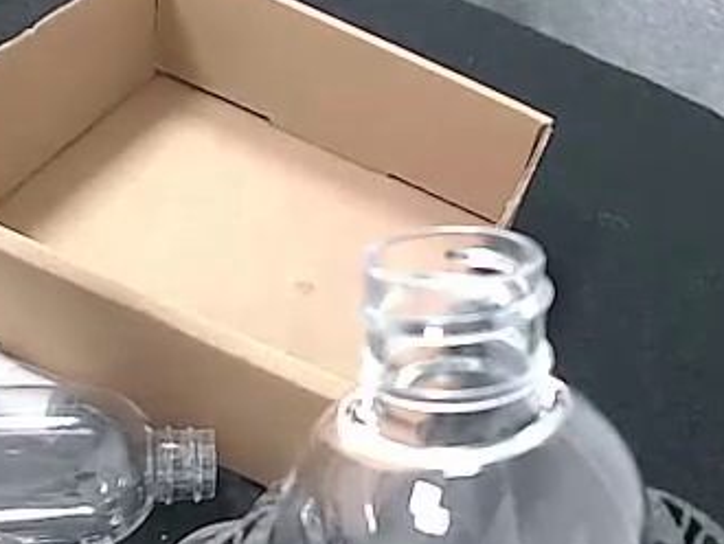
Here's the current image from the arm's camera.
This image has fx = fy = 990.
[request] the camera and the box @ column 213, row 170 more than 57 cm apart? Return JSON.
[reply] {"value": false}
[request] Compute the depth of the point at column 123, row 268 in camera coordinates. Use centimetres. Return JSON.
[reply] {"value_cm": 32.3}
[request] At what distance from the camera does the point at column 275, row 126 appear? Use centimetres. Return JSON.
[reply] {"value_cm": 38.4}
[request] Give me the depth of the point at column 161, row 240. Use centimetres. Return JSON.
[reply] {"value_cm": 33.4}
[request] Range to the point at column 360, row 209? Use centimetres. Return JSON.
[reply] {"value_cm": 35.8}
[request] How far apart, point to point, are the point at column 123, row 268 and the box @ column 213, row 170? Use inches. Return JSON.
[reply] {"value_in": 2.2}
